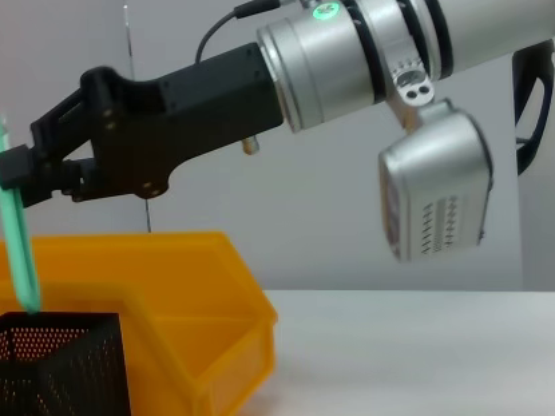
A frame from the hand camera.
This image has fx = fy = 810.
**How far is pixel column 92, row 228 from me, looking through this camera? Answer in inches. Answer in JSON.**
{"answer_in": 32.3}

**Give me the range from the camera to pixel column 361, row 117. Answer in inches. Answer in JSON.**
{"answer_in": 34.1}

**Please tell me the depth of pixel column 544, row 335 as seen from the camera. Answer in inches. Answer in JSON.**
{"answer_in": 26.4}

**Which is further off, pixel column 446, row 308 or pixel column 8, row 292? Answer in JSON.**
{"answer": "pixel column 446, row 308"}

